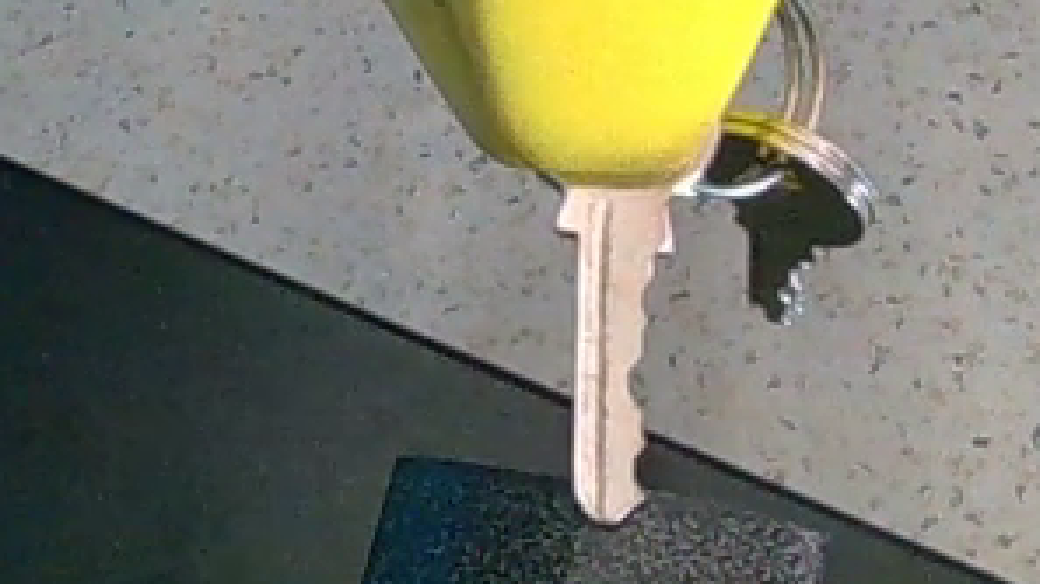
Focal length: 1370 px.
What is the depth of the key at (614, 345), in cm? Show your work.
True size ≈ 2.4 cm
Edges: (614, 190), (614, 522)
Size in the image = 522 − 190 = 332 px
Distance from the camera = focal length × true size ÷ size in the image = 1370 × 2.4 ÷ 332 = 9.9 cm
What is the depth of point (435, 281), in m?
0.304
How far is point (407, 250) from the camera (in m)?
0.308
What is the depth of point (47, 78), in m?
0.337
